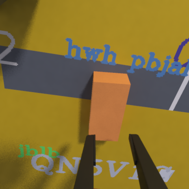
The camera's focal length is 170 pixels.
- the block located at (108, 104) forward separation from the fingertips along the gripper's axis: 2 cm.
